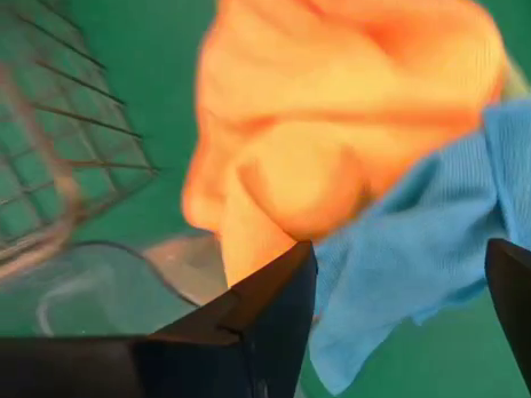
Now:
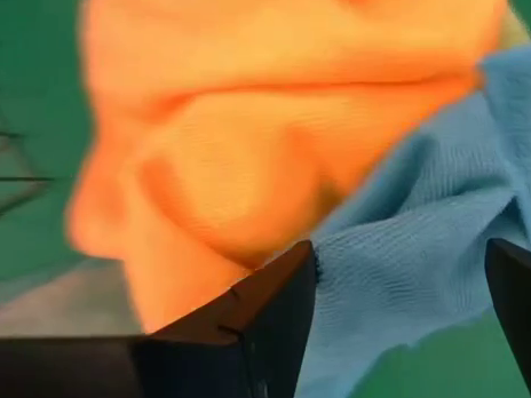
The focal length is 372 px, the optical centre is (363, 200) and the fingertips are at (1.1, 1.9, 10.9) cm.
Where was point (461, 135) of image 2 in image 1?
[463, 160]
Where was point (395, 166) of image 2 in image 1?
[413, 179]
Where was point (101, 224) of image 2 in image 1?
[206, 206]
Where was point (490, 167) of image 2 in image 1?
[482, 183]
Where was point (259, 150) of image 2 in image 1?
[321, 161]
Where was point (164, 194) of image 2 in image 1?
[255, 189]
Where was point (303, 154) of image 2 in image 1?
[351, 166]
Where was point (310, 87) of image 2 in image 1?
[358, 119]
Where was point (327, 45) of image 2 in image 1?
[374, 90]
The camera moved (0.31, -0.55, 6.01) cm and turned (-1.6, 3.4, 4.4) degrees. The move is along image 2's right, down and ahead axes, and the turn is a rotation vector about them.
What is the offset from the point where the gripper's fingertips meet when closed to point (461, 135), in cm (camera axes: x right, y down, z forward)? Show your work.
In image 1: (463, 160)
Lens distortion: small
With the camera's turn undone = (463, 160) rotated by (1.6, -3.4, -4.4) degrees = (436, 143)
Parallax in x = 436 - 461 = -25 px
Pixels from centre = 436 - 363 = 73 px
Depth = (focal length × move right - pixels from centre × move ahead) / parallax = (372 × 0.31 - 73 × 6.01) / (-25) = (115.32 - 438.73) / (-25) = -323.41 / (-25) = 12.9 cm
Right of the camera = (x - centre x) × depth / focal length = (461 - 363) × 12.9 / 372 = 3.4 cm
Down from the camera = (y - centre y) × depth / focal length = (135 - 200) × 12.9 / 372 = -2.3 cm
From the fingertips = (right, down, depth) - fingertips = (3.4, -2.3, 12.9) - (1.1, 1.9, 10.9) = (2.3, -4.2, 2.0) cm
Between the fingers? no
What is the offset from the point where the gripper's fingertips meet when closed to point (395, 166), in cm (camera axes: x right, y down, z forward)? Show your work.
In image 1: (413, 179)
Lens distortion: small
With the camera's turn undone = (413, 179) rotated by (1.6, -3.4, -4.4) degrees = (389, 166)
Parallax in x = 389 - 395 = -6 px, too small to triangulate
Depth ≈ 13.0 cm
Right of the camera = (x - centre x) × depth / focal length = (395 - 363) × 13.0 / 372 = 1.1 cm
Down from the camera = (y - centre y) × depth / focal length = (166 - 200) × 13.0 / 372 = -1.2 cm
From the fingertips = (right, down, depth) - fingertips = (1.1, -1.2, 13.0) - (1.1, 1.9, 10.9) = (0.0, -3.1, 2.1) cm
Between the fingers? no
